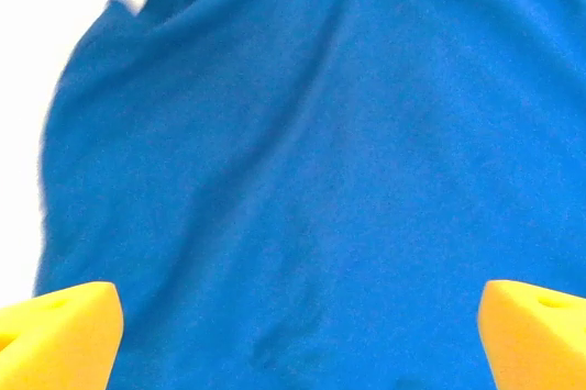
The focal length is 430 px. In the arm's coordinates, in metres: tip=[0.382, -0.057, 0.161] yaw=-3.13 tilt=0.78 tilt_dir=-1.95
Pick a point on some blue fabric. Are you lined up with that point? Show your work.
Blue fabric: pixel (369, 107)
Where the gripper would land if it went straight down: (204, 275)
Error right in the picture ≈ 0.095 m
Error up in the picture ≈ 0.097 m
Picture right, in the arm's axes = (cos(yaw), sin(yaw)) = (cos(-3.13), sin(-3.13)) = (-1.000, -0.012)
Picture up, in the arm's axes = (-sin(yaw), cos(yaw)) = (0.012, -1.000)
Move = error right × picture right + error up × picture up = 0.095 × (-1.000, -0.012) + 0.097 × (0.012, -1.000) = (-0.094, -0.098) m
New position = tip + move = (0.382, -0.057) + (-0.094, -0.098) = (0.288, -0.155) m
Length of the move = √((-0.094)² + (-0.098)²) = 0.136 m
Lined up (within 0.02 m)? 0.136 ≥ 0.02, so no
